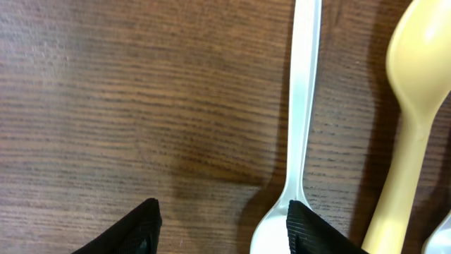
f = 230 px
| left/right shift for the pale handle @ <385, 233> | Right 7.7 cm |
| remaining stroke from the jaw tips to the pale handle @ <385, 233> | 0.5 cm |
